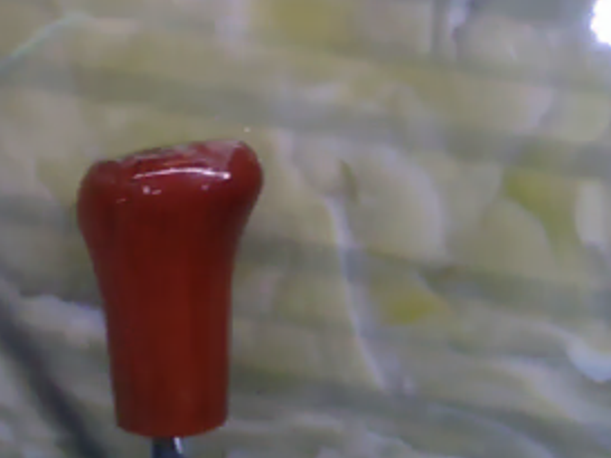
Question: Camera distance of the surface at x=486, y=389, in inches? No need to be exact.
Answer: approx. 12 in

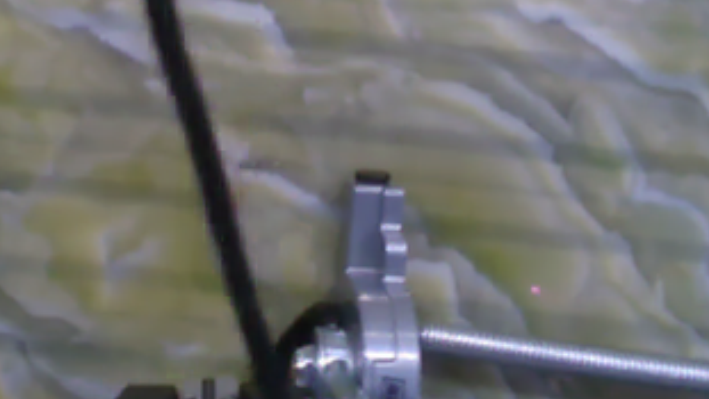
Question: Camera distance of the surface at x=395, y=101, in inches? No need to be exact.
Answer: approx. 19 in

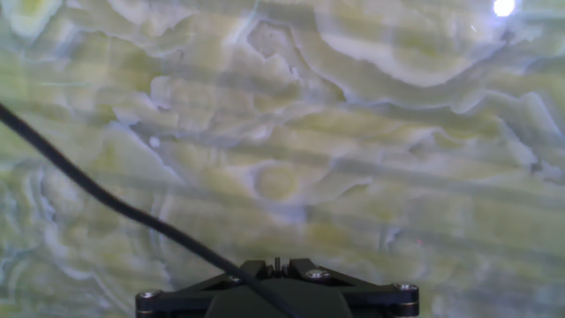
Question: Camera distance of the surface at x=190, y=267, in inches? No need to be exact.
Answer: approx. 11 in

